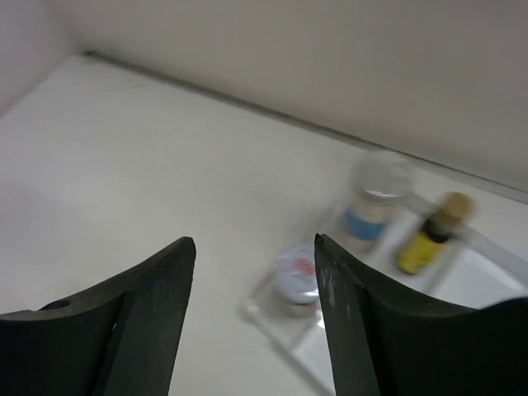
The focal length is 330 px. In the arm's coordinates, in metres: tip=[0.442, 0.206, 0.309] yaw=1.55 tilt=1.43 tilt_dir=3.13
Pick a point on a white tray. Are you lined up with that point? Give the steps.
White tray: at (473, 274)
Where the gripper would land if lowered vertically: (278, 339)
Offset right in the image: about 0.248 m
Offset up in the image: about 0.070 m
Image right, in the arm's axes = (cos(yaw), sin(yaw)) = (cos(1.55), sin(1.55)) = (0.021, 1.000)
Image up, in the arm's axes = (-sin(yaw), cos(yaw)) = (-1.000, 0.021)
Move = offset right * image right + offset up * image up = 0.248 * (0.021, 1.000) + 0.070 * (-1.000, 0.021) = (-0.065, 0.249) m
Goal = tip + move = (0.442, 0.206) + (-0.065, 0.249) = (0.377, 0.455) m
Distance to move = sqrt((-0.065)^2 + 0.249^2) = 0.257 m
Lined up (within 0.02 m)? 0.257 >= 0.02, so no
